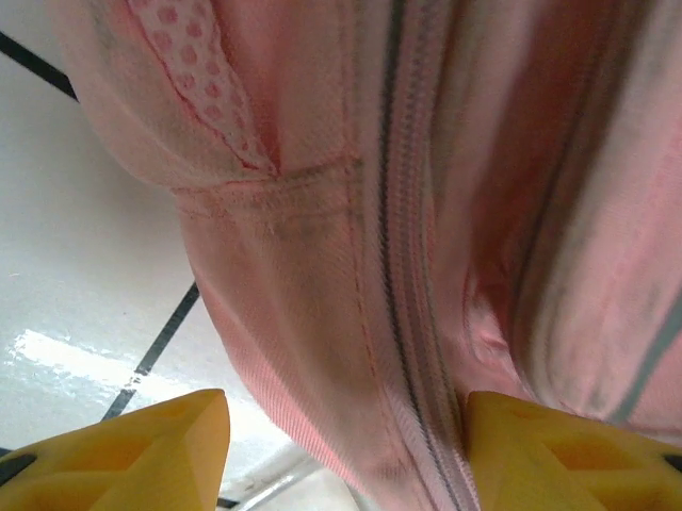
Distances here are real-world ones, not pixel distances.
distance from the spot at 87,323 to the spot at 205,473:
66 millimeters.
the spot at 205,473 z distance from camera:
78 millimeters.
the spot at 426,412 or the spot at 87,323 nearer camera:
The spot at 426,412.
